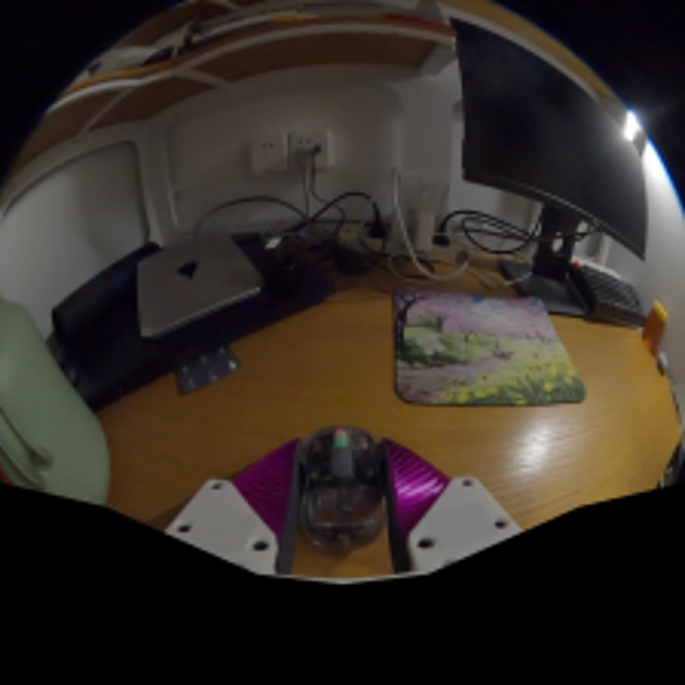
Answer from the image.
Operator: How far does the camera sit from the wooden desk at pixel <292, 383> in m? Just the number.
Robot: 0.265
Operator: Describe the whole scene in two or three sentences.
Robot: A wide fisheye view shows a wooden desk against a pale wall, with a closed silver laptop on a dark surface at the left and a black monitor at the right. A mouse pad with a flowery landscape lies on the desk, and a tangle of cables runs along the back below a wall outlet. In the foreground, a gripper with purple fingers is around a dark, see-through computer mouse.
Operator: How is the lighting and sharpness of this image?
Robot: Dim and somewhat blurry, with a bright light at the right
